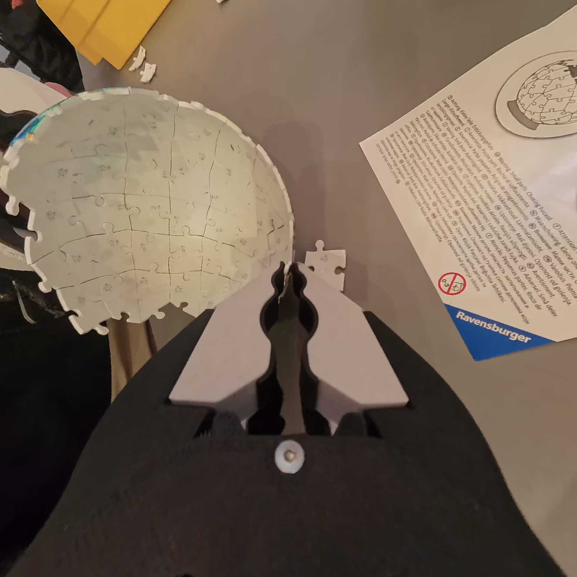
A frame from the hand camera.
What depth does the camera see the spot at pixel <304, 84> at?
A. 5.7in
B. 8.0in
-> B
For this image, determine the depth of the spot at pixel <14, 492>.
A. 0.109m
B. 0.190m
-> B
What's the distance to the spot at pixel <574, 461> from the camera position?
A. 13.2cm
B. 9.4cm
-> B
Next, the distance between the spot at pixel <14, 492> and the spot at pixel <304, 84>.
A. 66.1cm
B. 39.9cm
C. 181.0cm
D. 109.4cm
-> B
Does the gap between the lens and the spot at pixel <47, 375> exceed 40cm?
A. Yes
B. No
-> B
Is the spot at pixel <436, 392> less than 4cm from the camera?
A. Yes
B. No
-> B
